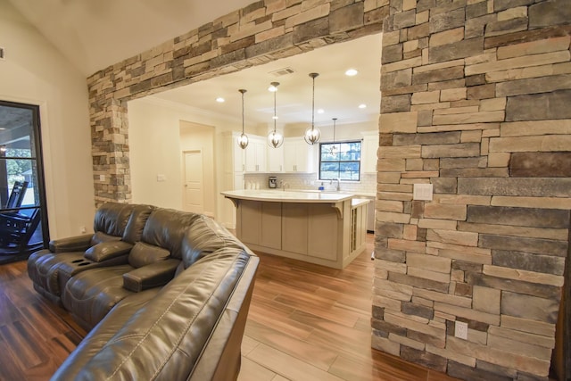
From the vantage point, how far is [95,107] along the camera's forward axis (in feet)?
13.8

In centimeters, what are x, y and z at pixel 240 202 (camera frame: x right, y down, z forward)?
(-77, 21, 442)

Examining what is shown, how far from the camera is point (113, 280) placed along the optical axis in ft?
6.77

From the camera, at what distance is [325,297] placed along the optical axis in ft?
9.17

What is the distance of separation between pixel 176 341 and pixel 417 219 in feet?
5.33

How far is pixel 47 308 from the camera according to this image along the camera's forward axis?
252 centimetres

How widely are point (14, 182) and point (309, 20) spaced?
4.63 meters

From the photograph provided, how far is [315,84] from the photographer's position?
405cm

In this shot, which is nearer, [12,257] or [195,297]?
[195,297]

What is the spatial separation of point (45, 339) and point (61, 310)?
47 centimetres

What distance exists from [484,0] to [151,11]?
2.99 meters

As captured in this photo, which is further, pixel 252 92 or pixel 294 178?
pixel 294 178

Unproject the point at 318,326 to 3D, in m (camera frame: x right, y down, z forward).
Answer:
(0.29, 1.19, 2.28)

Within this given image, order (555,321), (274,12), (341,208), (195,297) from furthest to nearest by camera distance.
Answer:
(341,208)
(274,12)
(555,321)
(195,297)

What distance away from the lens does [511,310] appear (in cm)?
155

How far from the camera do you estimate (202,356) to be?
2.26 feet

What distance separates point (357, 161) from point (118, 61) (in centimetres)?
528

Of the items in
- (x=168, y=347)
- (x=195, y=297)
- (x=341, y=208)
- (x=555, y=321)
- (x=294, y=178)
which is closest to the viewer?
(x=168, y=347)

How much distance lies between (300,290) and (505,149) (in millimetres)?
2280

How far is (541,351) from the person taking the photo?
59.6 inches

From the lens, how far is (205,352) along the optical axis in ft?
2.30

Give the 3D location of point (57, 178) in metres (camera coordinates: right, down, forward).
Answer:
(-3.57, -0.20, 4.07)

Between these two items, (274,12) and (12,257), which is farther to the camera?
(12,257)
